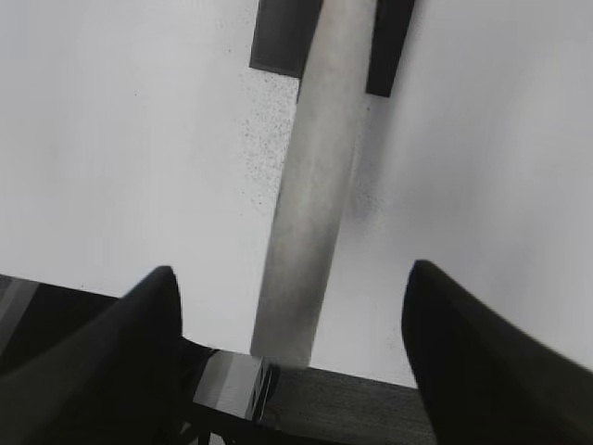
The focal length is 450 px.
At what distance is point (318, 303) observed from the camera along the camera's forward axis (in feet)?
0.42

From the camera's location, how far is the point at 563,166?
0.26m

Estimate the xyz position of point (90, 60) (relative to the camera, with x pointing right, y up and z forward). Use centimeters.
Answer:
(-11.3, 7.8, 24.8)

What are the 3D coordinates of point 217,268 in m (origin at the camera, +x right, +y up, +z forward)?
(-0.051, -0.040, 0.288)

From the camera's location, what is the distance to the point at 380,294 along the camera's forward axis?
28.9 cm

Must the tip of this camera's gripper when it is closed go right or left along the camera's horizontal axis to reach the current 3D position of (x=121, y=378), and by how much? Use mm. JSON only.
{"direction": "left", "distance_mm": 31}

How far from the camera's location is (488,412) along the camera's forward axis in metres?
0.07

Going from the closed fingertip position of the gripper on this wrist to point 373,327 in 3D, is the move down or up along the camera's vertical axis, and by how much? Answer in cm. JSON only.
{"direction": "down", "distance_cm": 5.4}

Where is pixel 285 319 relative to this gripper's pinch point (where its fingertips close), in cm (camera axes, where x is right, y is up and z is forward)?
(-0.2, -0.5, 0.2)

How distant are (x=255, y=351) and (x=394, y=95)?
16.8 cm

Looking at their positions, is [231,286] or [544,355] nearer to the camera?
[544,355]

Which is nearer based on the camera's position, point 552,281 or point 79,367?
point 79,367

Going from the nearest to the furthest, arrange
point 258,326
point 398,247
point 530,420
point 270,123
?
point 530,420, point 258,326, point 270,123, point 398,247

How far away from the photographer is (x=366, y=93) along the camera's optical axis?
0.24 m

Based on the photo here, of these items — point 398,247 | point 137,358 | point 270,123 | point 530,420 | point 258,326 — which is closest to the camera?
point 530,420

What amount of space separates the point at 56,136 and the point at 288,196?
8.01 inches

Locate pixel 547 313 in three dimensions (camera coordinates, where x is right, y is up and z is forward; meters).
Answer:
(0.157, -0.068, 0.289)

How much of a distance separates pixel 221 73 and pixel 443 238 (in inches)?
6.31

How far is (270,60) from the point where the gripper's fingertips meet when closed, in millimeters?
158

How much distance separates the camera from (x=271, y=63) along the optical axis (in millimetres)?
241

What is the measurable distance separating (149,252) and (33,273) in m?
0.08

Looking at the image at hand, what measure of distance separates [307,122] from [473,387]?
0.07 metres

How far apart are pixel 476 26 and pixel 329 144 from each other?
16.8cm

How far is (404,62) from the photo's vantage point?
0.24m

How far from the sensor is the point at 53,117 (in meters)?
0.26

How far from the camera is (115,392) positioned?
8.1 centimetres

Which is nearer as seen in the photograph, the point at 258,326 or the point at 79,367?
the point at 79,367
